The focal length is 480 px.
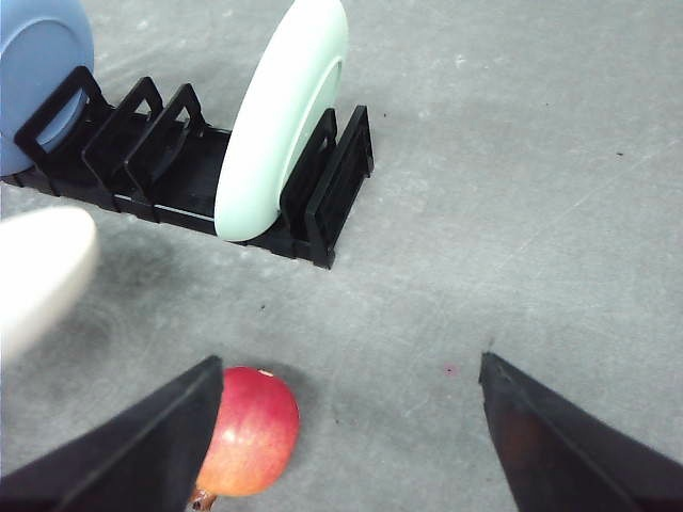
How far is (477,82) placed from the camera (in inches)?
20.59

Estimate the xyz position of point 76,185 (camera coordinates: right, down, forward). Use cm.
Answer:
(-26.4, -6.7, 46.6)

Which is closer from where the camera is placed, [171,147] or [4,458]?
[4,458]

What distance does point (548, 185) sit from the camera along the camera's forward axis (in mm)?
441

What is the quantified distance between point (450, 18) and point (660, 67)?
0.774 feet

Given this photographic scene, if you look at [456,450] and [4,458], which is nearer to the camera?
[456,450]

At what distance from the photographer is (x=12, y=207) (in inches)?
19.74

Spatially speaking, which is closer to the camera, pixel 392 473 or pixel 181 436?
pixel 181 436

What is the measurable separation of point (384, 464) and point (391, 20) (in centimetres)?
50.8

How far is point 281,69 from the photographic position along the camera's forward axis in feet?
0.927

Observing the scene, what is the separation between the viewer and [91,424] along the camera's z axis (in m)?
0.369

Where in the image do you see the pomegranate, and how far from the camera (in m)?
[251, 432], 0.285 m

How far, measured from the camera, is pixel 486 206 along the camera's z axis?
0.437 metres

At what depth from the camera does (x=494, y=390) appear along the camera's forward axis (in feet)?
0.373

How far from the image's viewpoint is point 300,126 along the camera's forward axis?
317 mm

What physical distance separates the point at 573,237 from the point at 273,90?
0.911ft

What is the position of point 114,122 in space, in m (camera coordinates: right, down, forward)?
(-0.205, -0.115, 0.422)

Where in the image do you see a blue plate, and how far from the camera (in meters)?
(37, 75), 0.416 meters

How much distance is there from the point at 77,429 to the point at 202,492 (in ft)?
0.397
